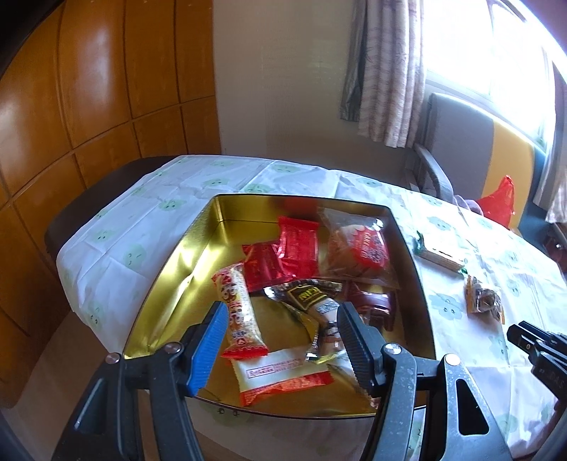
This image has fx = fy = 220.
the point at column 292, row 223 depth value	32 centimetres
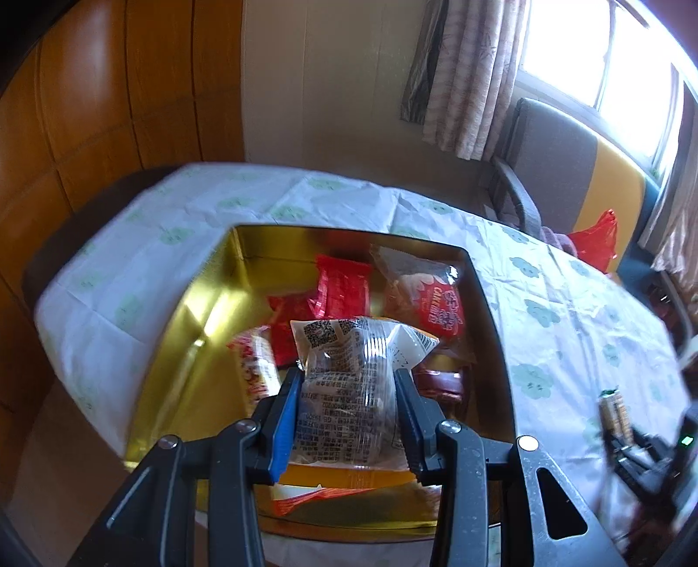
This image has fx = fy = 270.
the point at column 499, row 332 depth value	28 centimetres
